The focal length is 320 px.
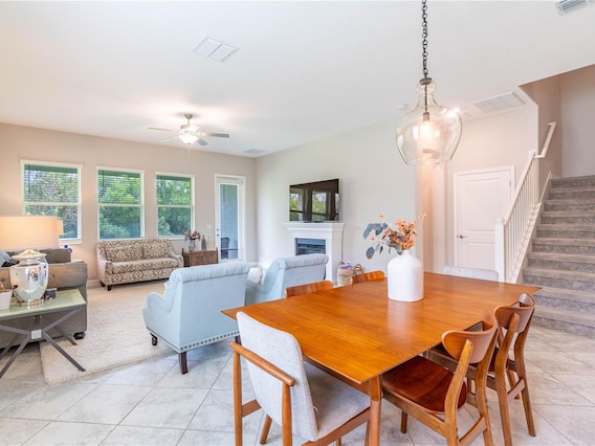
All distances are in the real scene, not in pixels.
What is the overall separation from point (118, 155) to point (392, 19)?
5.53 m

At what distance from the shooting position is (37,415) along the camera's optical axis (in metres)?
1.99

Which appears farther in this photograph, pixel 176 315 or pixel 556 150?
pixel 556 150

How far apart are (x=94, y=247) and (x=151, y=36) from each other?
454cm

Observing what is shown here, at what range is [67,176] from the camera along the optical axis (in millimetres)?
5596

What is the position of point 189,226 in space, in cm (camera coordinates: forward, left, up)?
(705, 243, -8)

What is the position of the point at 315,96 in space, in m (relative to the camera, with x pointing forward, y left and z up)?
(4.14, -0.23, 1.63)

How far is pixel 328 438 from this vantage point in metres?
1.28

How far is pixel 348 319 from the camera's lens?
1627mm

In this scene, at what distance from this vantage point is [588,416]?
82.6 inches

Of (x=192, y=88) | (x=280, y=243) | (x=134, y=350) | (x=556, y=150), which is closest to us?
(x=134, y=350)

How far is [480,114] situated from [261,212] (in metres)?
4.92

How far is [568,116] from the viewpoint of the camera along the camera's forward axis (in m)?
5.75

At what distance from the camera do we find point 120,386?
2354 mm

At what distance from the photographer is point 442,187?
5.67m

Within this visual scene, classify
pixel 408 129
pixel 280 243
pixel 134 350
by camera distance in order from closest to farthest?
pixel 408 129, pixel 134 350, pixel 280 243

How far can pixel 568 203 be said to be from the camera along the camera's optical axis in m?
4.81

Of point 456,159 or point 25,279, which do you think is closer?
point 25,279

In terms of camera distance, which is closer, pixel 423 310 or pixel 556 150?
pixel 423 310

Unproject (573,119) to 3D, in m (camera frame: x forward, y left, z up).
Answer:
(5.71, -4.74, 1.77)

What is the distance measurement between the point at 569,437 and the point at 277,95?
4.03m

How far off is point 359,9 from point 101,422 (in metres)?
3.36

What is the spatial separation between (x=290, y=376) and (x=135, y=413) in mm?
1492
